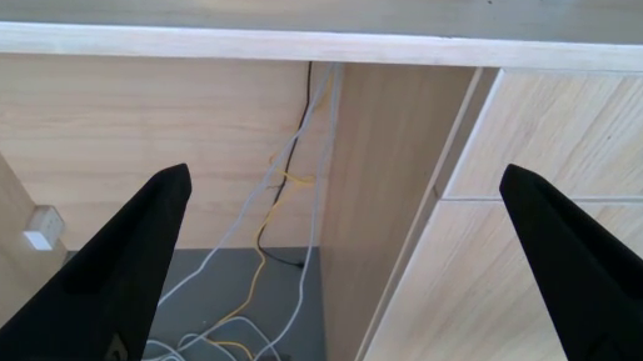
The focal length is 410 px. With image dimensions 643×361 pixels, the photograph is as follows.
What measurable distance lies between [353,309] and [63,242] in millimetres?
885

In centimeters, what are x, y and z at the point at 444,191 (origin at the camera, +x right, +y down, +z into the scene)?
(11.1, 1.1, 37.2)

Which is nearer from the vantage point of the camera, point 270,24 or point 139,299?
point 139,299

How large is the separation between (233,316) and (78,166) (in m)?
0.523

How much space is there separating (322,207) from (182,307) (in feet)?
1.488

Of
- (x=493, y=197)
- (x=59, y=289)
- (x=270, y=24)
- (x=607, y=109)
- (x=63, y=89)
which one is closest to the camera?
(x=59, y=289)

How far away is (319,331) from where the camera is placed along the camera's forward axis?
1057mm

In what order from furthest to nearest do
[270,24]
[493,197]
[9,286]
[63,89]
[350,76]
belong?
[9,286]
[63,89]
[350,76]
[493,197]
[270,24]

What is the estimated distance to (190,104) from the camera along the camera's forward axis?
2.763 feet

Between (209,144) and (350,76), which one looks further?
(209,144)

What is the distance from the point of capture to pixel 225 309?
1077 millimetres

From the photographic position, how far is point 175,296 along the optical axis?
1091 millimetres

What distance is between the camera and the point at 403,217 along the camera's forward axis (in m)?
0.443

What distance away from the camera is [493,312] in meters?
0.549

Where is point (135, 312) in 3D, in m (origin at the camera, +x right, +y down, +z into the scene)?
(-0.040, 0.029, 0.088)

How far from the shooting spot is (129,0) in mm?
253

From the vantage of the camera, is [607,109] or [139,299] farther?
[607,109]

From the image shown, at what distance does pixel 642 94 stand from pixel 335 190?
64.3 centimetres

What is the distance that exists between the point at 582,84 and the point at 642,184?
178 millimetres

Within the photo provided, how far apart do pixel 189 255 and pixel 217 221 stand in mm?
155

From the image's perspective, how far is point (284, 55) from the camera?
0.257m

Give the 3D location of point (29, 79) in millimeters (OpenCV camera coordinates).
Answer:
(-553, -192, 784)

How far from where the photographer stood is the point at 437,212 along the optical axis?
1.272 feet
